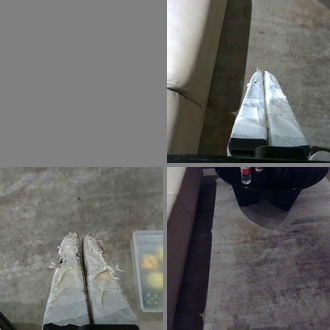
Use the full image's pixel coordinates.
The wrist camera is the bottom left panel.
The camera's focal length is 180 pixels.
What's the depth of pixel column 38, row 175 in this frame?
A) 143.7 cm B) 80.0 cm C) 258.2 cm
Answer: B)
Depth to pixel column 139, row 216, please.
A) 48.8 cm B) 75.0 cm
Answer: B)
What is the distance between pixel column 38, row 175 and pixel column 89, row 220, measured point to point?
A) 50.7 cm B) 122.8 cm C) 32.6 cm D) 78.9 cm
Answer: C)
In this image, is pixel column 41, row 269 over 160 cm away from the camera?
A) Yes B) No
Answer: B)
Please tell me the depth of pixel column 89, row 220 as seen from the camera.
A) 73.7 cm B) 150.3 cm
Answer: A)
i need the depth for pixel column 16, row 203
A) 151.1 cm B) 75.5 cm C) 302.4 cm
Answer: B)
